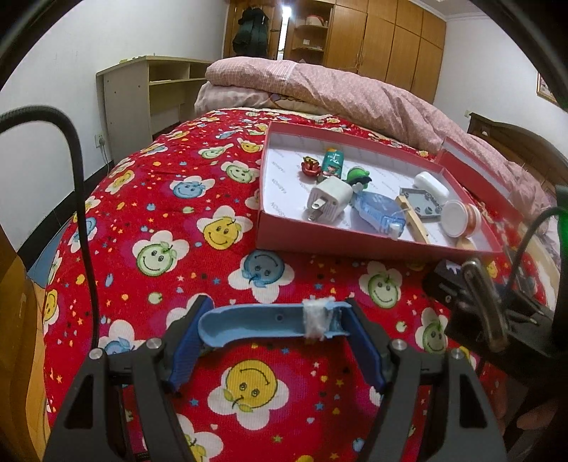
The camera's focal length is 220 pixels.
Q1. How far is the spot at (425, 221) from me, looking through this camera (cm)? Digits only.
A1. 19.8

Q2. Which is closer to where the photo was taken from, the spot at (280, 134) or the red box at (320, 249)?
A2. red box at (320, 249)

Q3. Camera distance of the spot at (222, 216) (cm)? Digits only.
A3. 16.4

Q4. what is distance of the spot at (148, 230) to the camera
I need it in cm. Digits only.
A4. 14.4

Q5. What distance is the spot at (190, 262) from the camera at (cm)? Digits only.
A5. 13.5

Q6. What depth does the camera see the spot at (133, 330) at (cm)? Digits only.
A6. 9.7

